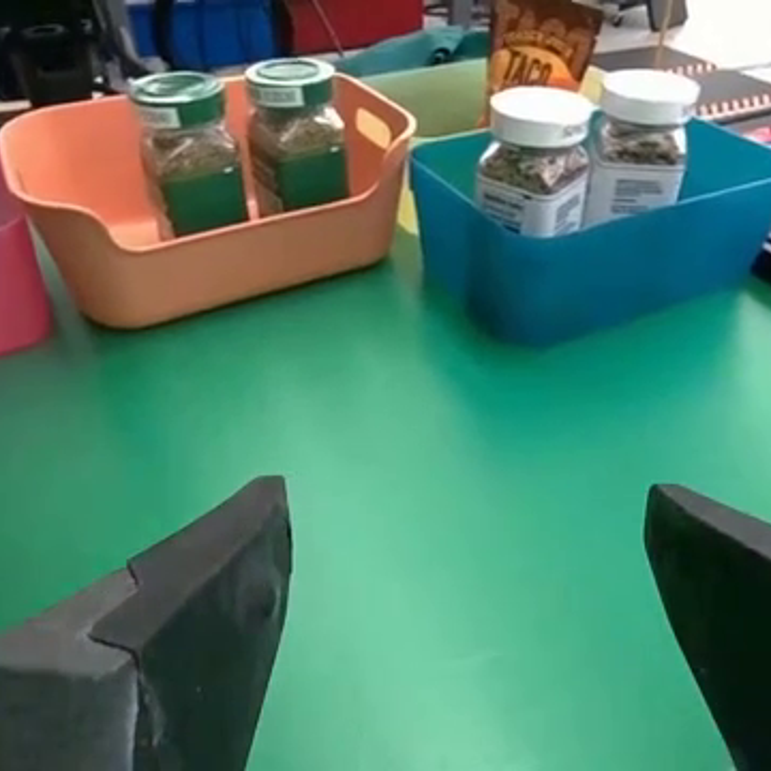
(1) Which side of the blue tray seen at (545, 290) would you tap to send it toward the middle of the picture, right or left?
Solution: right
(2) Does the orange tray seen at (146, 279) come after or before the image centre in a right-to-left scan?
Solution: after
